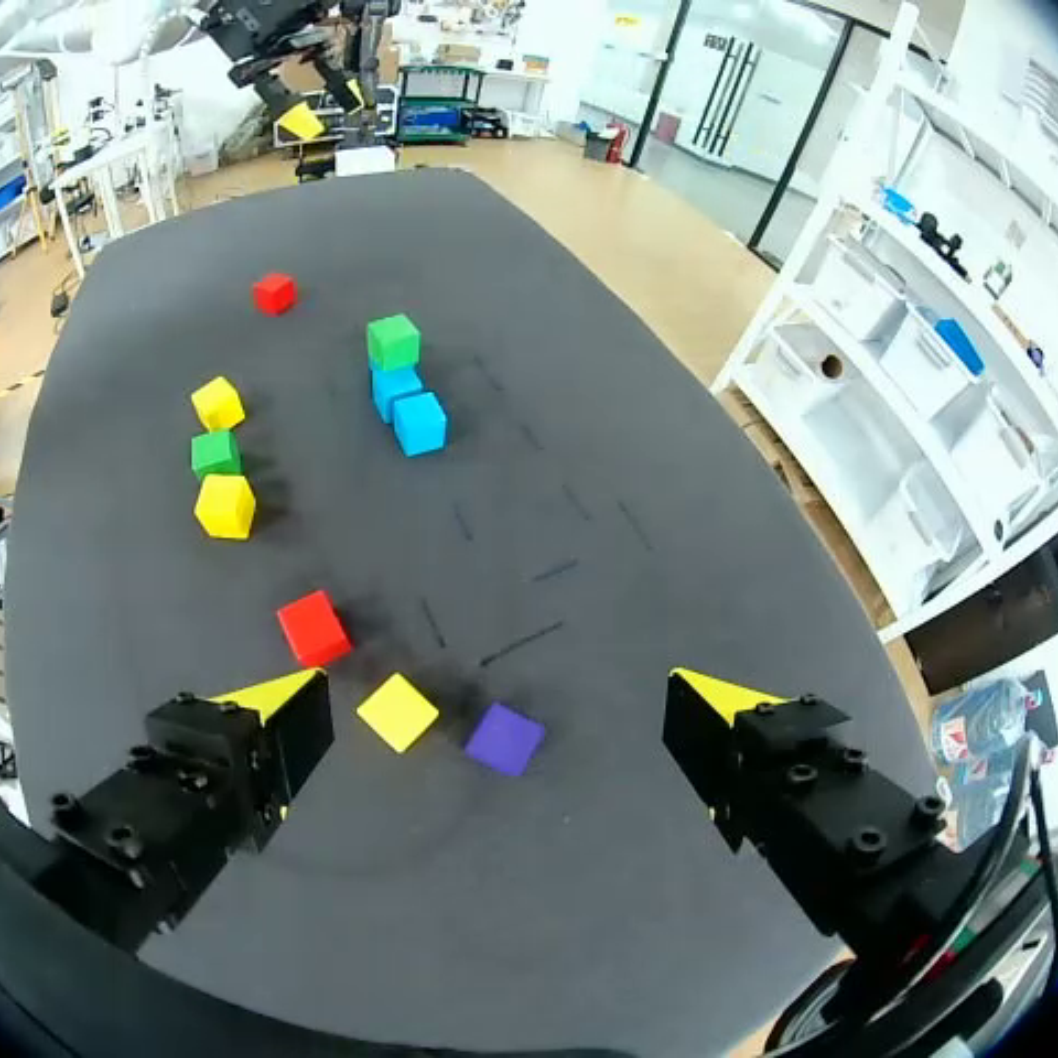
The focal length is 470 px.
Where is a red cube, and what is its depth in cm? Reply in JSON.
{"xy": [311, 627], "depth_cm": 22.6}
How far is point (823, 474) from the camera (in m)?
1.27
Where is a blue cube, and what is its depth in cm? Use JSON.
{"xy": [419, 417], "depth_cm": 31.3}
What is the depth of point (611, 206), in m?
2.46
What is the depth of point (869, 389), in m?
1.37
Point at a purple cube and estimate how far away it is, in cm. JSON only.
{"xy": [508, 737], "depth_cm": 21.5}
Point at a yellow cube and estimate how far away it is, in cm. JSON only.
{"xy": [395, 710], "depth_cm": 21.2}
